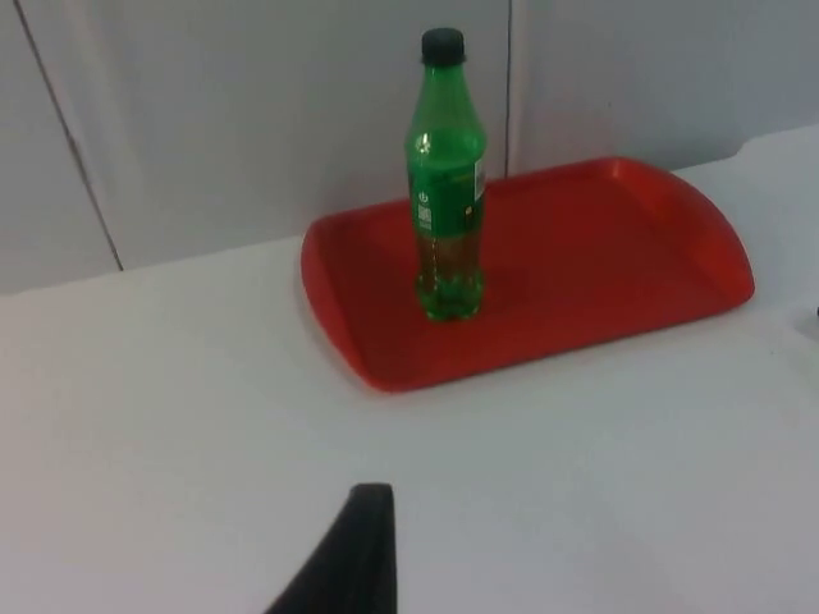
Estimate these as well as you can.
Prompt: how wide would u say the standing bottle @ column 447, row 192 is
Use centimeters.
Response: Probably around 5.7 cm.

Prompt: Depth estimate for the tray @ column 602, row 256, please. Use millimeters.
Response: Close to 736 mm.

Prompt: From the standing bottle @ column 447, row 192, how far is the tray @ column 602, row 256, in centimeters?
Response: Roughly 21.8 cm in a straight line.

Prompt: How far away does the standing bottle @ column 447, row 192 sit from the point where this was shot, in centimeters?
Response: I'd say 58.4 cm.

